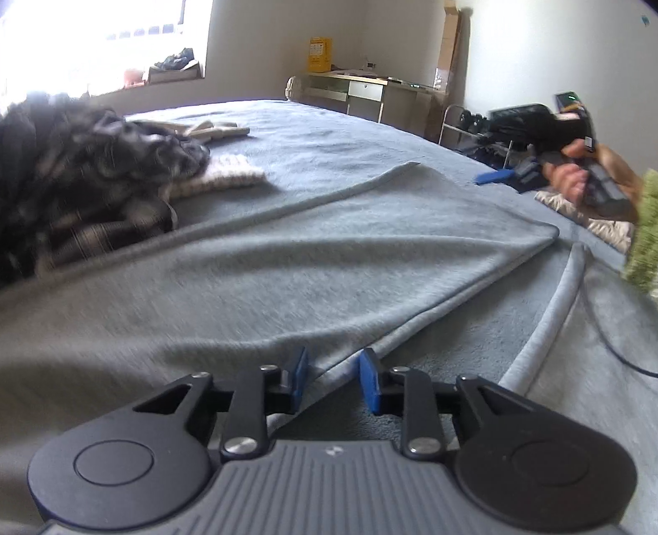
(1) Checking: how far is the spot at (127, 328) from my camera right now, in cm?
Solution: The spot at (127, 328) sits about 16.7 centimetres away.
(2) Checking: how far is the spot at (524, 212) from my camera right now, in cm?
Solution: The spot at (524, 212) sits about 45.1 centimetres away.
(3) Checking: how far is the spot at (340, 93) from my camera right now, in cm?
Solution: The spot at (340, 93) sits about 183.6 centimetres away.
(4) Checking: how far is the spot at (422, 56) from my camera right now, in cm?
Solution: The spot at (422, 56) sits about 173.8 centimetres away.
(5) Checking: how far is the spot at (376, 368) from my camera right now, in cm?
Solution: The spot at (376, 368) sits about 11.6 centimetres away.
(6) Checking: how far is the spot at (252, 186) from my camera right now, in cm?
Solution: The spot at (252, 186) sits about 38.8 centimetres away.
